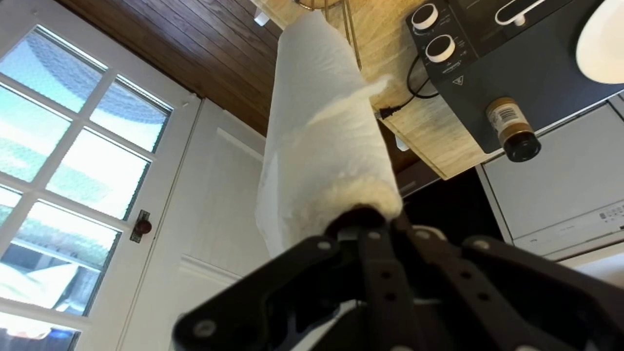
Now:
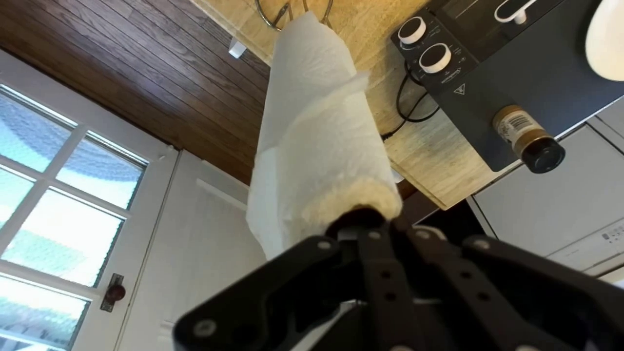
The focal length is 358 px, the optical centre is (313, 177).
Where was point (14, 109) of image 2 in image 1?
[50, 49]
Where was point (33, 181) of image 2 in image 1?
[70, 121]
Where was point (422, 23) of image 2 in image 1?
[434, 11]
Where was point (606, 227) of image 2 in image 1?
[604, 207]
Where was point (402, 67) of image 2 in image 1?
[414, 47]
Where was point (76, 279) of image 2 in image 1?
[107, 211]
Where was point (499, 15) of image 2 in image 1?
[499, 18]
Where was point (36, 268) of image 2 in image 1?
[75, 200]
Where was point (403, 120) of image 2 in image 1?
[412, 95]
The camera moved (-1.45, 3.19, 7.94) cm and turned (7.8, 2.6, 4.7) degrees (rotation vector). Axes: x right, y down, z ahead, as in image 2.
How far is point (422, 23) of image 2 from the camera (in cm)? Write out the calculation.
Match in image 1: (434, 11)
Lens distortion: small
Without the rotation = (434, 11) rotated by (-7.8, -2.6, -4.7) degrees = (399, 61)
Disparity in y = 61 − 23 = 38 px
Pixels from centre = 61 − 177 = -116 px
Depth = (focal length × move down − pixels from centre × move ahead) / disparity = (358 × 3.19 − (-116) × 7.94) / 38 = (1142.02 − (-921.04)) / 38 = 2063.06 / 38 = 54.3 cm
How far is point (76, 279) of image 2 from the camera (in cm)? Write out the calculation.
Match in image 1: (107, 211)
Lens distortion: small
Without the rotation = (107, 211) rotated by (-7.8, -2.6, -4.7) degrees = (85, 281)
Disparity in x = 85 − 76 = 9 px, too small to triangulate
Depth by eye ≈ 118.4 cm
